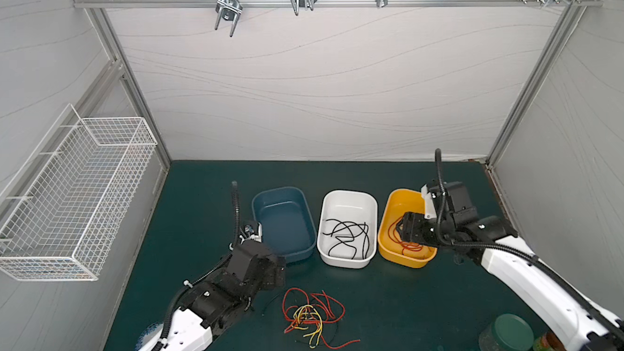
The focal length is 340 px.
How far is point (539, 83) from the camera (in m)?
1.01
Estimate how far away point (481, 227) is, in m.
0.58
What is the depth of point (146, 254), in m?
1.00
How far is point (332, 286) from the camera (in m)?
0.94
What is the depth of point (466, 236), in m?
0.58
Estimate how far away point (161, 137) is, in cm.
116.3
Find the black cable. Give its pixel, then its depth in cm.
(345, 232), 104.2 cm
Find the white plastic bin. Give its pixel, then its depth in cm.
(347, 225), 105.1 cm
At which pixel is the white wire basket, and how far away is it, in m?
(62, 213), 0.694 m
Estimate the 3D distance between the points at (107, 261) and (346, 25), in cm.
77.3
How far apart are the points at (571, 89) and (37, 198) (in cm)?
125.5
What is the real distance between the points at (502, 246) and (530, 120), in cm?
73.9
